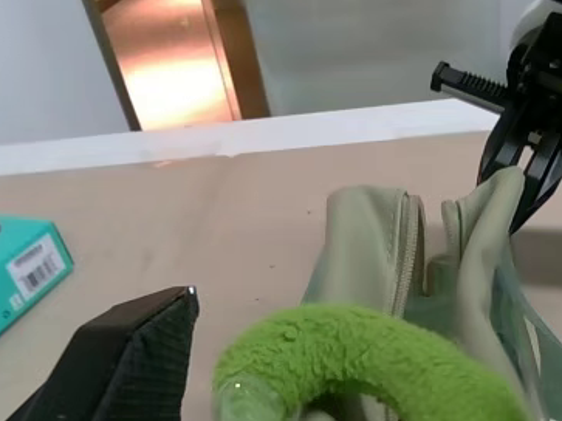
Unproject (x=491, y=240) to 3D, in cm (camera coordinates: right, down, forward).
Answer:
(6.8, 0.9, 19.0)

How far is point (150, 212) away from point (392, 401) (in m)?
0.45

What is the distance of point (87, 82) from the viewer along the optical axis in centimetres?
105.6

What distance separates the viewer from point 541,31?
0.846 feet

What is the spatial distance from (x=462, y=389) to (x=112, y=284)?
0.39 m

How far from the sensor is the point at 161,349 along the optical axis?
8.5cm

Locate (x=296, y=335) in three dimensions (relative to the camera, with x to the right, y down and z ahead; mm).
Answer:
(3, 25, 120)

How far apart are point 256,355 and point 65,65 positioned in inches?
38.46

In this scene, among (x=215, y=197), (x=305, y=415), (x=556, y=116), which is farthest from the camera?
(x=215, y=197)

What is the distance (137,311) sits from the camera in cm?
8.9

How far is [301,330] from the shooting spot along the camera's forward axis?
0.12 meters

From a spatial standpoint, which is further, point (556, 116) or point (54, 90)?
point (54, 90)

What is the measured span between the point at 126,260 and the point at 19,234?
0.08 m

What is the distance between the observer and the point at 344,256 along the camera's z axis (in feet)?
0.63

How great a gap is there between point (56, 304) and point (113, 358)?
40.8 cm

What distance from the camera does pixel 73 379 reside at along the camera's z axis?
0.07m

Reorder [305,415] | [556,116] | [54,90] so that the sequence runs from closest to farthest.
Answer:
[305,415], [556,116], [54,90]

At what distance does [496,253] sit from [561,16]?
12.2cm

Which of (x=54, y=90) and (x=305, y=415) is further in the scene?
(x=54, y=90)

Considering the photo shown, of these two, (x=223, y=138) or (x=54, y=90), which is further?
(x=54, y=90)

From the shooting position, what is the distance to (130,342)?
0.248 feet

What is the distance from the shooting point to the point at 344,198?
8.58 inches

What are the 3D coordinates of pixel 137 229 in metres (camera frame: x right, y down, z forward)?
(-0.118, 0.017, 0.519)
